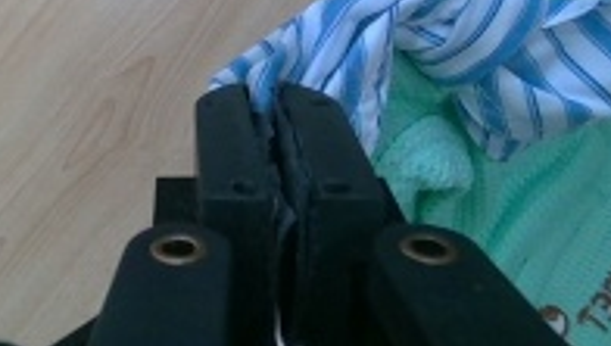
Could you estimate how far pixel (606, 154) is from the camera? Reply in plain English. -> Roughly 24.1cm.
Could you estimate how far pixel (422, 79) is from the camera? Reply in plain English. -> Roughly 12.8cm.
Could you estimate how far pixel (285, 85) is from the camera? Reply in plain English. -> Roughly 9.9cm.
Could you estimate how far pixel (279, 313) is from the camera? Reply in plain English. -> Roughly 8.7cm.
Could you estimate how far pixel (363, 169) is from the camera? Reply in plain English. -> Roughly 8.2cm.
